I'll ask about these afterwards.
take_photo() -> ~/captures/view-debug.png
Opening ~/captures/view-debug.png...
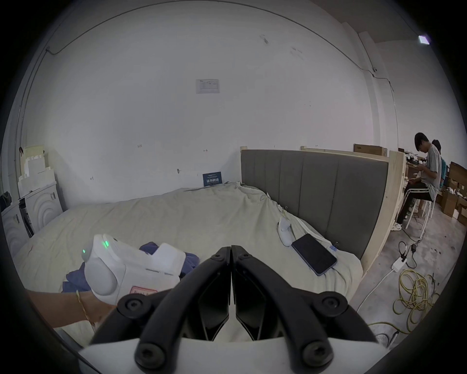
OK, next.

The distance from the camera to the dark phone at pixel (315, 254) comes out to 35 centimeters.
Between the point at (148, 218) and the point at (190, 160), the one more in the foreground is the point at (148, 218).
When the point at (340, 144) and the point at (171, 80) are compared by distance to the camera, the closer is the point at (171, 80).
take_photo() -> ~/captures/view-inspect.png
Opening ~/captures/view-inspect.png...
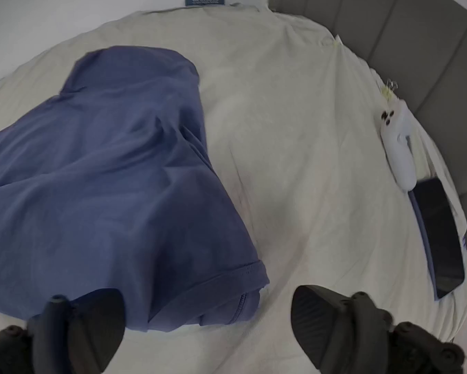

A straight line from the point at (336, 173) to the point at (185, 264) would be 18 centimeters long.
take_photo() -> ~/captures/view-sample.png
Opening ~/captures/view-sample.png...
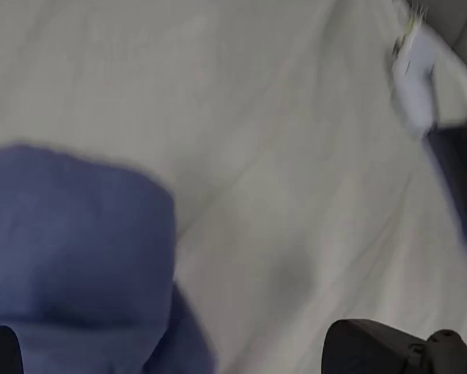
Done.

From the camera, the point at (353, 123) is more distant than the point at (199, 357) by 12 centimeters.
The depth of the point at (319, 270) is 21 centimeters.
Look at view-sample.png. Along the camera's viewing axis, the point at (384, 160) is 28 centimeters out.
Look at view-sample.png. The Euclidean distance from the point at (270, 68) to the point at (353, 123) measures 9 centimeters.
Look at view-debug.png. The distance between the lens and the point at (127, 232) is 53 centimeters.
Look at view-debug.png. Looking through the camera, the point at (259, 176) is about 89 centimeters away.
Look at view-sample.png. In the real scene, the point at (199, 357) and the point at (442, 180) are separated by 27 centimeters, point to point.
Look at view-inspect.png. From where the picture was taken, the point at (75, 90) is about 19 centimeters away.
